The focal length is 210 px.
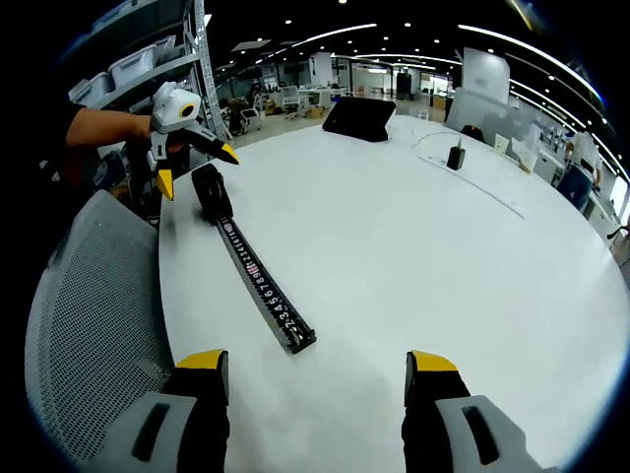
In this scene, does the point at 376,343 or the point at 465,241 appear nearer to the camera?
the point at 376,343

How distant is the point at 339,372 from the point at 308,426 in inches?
2.06

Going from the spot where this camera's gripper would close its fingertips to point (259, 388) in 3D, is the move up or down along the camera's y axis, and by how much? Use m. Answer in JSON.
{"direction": "down", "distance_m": 0.053}

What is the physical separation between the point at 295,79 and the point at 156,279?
18.617 ft

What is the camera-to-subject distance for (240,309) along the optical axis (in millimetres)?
194

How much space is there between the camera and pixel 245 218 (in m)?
0.297

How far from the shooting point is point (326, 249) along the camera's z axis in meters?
0.241

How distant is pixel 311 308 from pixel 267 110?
4.641 meters

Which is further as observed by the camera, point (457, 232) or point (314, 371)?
point (457, 232)

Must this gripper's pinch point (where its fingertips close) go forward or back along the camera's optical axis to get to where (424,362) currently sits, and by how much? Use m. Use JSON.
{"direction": "back", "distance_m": 0.047}

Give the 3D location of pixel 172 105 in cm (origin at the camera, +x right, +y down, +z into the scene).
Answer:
(-22.5, -22.4, 20.8)

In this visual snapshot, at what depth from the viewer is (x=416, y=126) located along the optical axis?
62.4 cm

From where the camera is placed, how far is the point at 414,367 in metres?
0.077

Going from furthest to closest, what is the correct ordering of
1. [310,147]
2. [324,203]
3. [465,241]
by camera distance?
[310,147], [324,203], [465,241]

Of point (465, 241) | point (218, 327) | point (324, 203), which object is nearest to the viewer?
point (218, 327)

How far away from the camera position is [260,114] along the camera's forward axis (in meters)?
3.377

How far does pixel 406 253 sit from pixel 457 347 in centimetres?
12.1

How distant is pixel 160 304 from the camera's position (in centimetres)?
23.8

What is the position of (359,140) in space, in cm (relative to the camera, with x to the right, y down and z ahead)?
(11.4, -29.2, 49.6)

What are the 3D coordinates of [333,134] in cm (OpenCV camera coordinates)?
(4.7, -33.7, 54.5)

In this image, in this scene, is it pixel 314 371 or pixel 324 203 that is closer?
pixel 314 371

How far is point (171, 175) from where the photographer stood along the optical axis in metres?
0.229

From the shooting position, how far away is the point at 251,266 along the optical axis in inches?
8.77

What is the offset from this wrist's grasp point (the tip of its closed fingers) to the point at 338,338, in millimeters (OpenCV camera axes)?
(14, 15, 43)

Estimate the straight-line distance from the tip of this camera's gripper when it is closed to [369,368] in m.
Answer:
0.057

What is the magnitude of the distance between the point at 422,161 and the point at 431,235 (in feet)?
0.827

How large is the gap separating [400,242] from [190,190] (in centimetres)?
43.7
